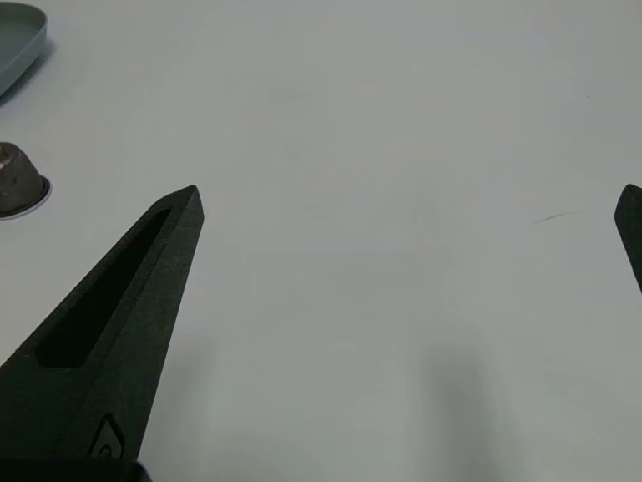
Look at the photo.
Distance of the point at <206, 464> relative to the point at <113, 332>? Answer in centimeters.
12.4 centimeters
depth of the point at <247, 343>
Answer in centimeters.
22.1 centimeters
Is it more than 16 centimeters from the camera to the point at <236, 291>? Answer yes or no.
Yes
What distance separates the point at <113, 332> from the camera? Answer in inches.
3.2 inches
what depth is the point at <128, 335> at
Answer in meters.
0.084 meters
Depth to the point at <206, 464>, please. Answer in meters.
0.188 meters
